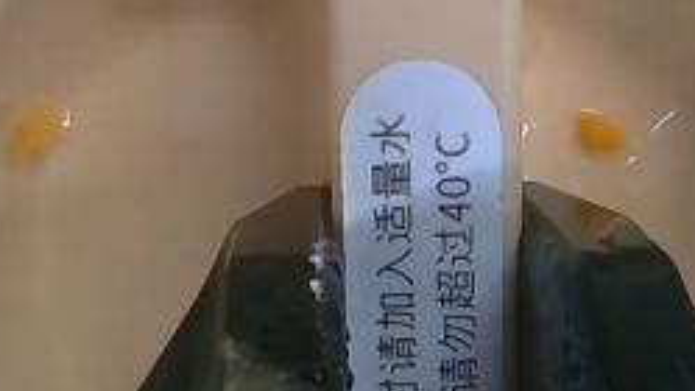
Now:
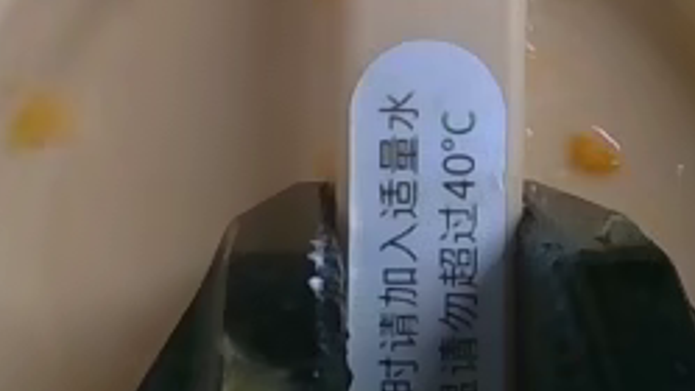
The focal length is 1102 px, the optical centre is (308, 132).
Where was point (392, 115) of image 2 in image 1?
moved
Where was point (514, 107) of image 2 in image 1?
moved
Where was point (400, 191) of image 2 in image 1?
moved
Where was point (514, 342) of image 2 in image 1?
on the gripper
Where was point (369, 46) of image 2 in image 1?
moved
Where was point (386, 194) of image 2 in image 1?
moved
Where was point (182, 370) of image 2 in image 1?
on the gripper
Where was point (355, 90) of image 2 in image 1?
moved
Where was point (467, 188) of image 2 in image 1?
moved
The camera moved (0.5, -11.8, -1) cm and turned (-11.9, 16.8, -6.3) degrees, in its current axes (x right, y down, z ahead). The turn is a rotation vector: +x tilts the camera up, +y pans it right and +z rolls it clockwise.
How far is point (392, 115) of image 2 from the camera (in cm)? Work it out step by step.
Same point in image 1: it moved, so can't triangulate
Depth by eye: about 9.2 cm
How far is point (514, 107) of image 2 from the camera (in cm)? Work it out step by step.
Same point in image 1: it moved, so can't triangulate
Depth by eye: about 9.3 cm
